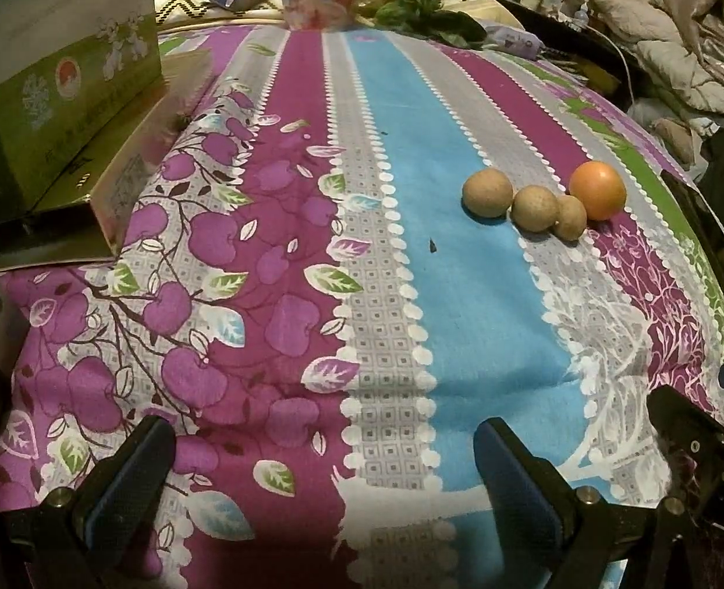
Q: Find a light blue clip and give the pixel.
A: This image doesn't seem to have a light blue clip in it.
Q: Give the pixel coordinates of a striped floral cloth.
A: [386, 163]
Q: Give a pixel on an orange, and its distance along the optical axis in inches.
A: [597, 190], 6.7 inches
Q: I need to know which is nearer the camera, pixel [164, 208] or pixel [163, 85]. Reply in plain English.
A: Pixel [164, 208] is nearer.
